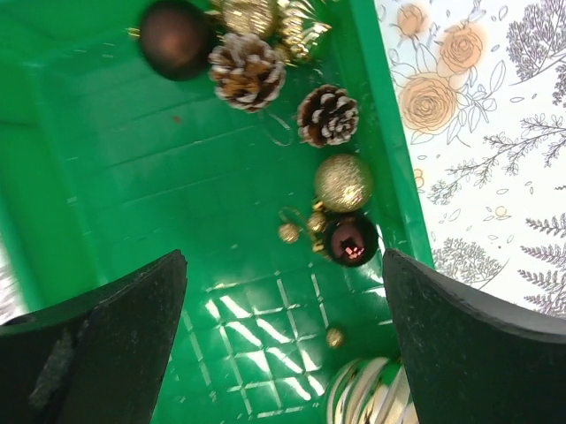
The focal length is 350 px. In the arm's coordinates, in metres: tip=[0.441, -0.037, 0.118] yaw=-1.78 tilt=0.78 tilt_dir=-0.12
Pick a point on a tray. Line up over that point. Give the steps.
Tray: pixel (128, 167)
Where the gripper would land: (297, 230)
Offset right in the image: about -0.125 m
Offset up in the image: about 0.046 m
Image right, in the arm's axes = (cos(yaw), sin(yaw)) = (cos(-1.78), sin(-1.78)) = (-0.208, -0.978)
Image up, in the arm's axes = (-sin(yaw), cos(yaw)) = (0.978, -0.208)
Move = offset right * image right + offset up * image up = -0.125 * (-0.208, -0.978) + 0.046 * (0.978, -0.208) = (0.071, 0.113) m
Goal = tip + move = (0.441, -0.037) + (0.071, 0.113) = (0.512, 0.076) m
Distance to move = sqrt(0.071^2 + 0.113^2) = 0.133 m
Lined up already (within 0.02 m)? 0.133 >= 0.02, so no
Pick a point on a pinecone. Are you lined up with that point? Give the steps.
Pinecone: pixel (248, 71)
Where the gripper would land: (297, 230)
Offset right in the image: about -0.025 m
Offset up in the image: about 0.100 m
Image right, in the arm's axes = (cos(yaw), sin(yaw)) = (cos(-1.78), sin(-1.78)) = (-0.208, -0.978)
Image up, in the arm's axes = (-sin(yaw), cos(yaw)) = (0.978, -0.208)
Move = offset right * image right + offset up * image up = -0.025 * (-0.208, -0.978) + 0.100 * (0.978, -0.208) = (0.103, 0.004) m
Goal = tip + move = (0.441, -0.037) + (0.103, 0.004) = (0.544, -0.033) m
Distance to move = sqrt(0.103^2 + 0.004^2) = 0.103 m
Lined up (within 0.02 m)? 0.103 >= 0.02, so no
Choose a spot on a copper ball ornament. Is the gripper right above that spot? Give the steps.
Copper ball ornament: pixel (175, 30)
Where the gripper would land: (297, 230)
Offset right in the image: about -0.068 m
Offset up in the image: about 0.123 m
Image right, in the arm's axes = (cos(yaw), sin(yaw)) = (cos(-1.78), sin(-1.78)) = (-0.208, -0.978)
Image up, in the arm's axes = (-sin(yaw), cos(yaw)) = (0.978, -0.208)
Move = offset right * image right + offset up * image up = -0.068 * (-0.208, -0.978) + 0.123 * (0.978, -0.208) = (0.134, 0.041) m
Goal = tip + move = (0.441, -0.037) + (0.134, 0.041) = (0.575, 0.004) m
Distance to move = sqrt(0.134^2 + 0.041^2) = 0.140 m
Lined up (within 0.02 m)? 0.140 >= 0.02, so no
